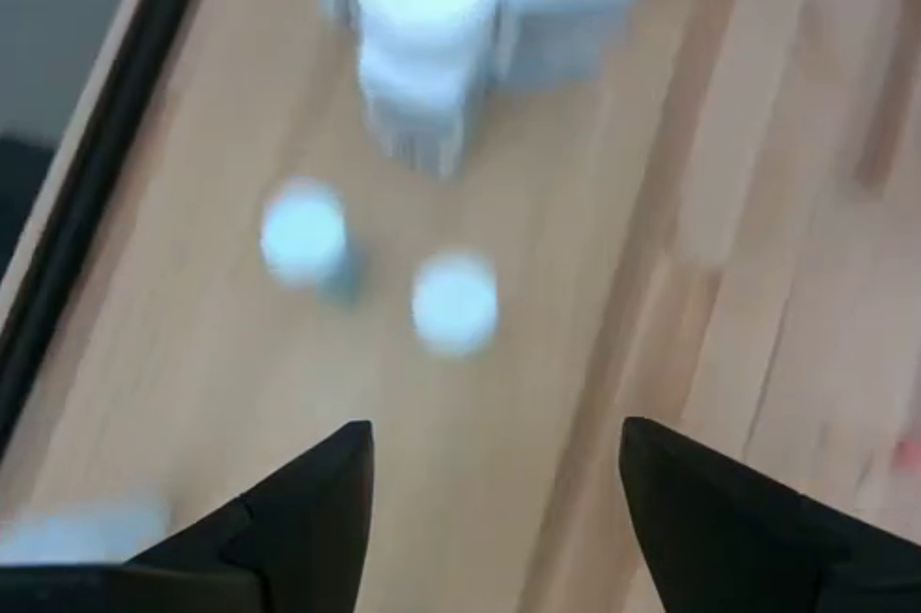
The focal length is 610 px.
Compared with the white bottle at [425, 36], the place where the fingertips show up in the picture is lower.
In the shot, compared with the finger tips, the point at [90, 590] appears lower.
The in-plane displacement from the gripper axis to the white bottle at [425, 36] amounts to 0.6 inches left and 3.1 inches up.
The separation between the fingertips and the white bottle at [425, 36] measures 5.0 inches.
